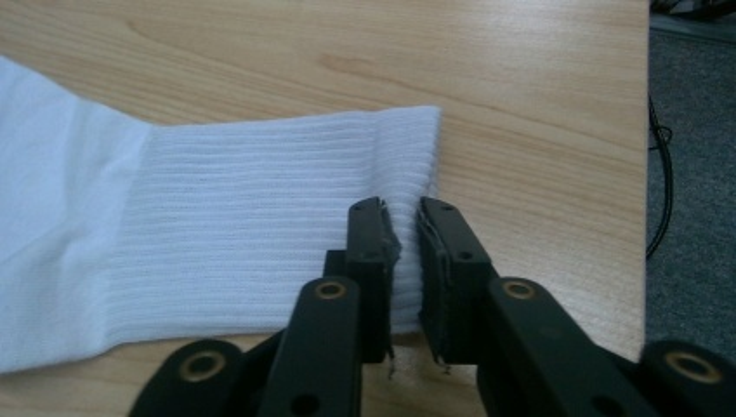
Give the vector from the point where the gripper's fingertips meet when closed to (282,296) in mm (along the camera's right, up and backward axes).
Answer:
(-34, -20, -1)

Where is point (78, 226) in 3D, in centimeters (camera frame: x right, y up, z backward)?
(-9.9, -0.6, -12.8)

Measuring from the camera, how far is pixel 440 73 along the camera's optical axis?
0.461ft

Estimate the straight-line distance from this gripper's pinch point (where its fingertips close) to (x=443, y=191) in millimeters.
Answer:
23

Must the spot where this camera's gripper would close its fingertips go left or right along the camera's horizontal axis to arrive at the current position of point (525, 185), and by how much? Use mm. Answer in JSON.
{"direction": "right", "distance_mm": 42}

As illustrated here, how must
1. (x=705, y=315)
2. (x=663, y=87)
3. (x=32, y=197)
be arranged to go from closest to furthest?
(x=32, y=197) < (x=705, y=315) < (x=663, y=87)

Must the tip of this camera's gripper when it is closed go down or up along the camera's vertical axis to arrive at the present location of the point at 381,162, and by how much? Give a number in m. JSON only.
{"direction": "up", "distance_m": 0.021}

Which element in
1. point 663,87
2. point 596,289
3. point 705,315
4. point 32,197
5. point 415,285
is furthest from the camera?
point 663,87

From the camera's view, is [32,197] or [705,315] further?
[705,315]

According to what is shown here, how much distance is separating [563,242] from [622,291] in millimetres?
20

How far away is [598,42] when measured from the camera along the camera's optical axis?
141mm

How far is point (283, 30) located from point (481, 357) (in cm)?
14.3

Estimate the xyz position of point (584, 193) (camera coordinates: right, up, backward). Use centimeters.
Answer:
(6.9, 0.5, -11.9)

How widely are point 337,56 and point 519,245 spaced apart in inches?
3.83

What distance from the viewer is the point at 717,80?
3.562 ft

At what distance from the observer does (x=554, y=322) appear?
60mm

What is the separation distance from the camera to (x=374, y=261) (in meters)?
0.07

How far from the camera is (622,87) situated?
0.13 metres

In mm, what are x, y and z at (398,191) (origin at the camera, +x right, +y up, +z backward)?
(8, 4, -97)

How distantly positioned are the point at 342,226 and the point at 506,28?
0.338 feet

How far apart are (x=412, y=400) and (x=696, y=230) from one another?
1.15 meters

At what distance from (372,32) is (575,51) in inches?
3.05

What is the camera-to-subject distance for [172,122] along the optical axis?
0.466 ft

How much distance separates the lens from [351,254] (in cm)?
7.5

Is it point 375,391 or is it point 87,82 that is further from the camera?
point 87,82

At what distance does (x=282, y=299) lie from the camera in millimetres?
113

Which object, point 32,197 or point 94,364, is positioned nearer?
point 94,364
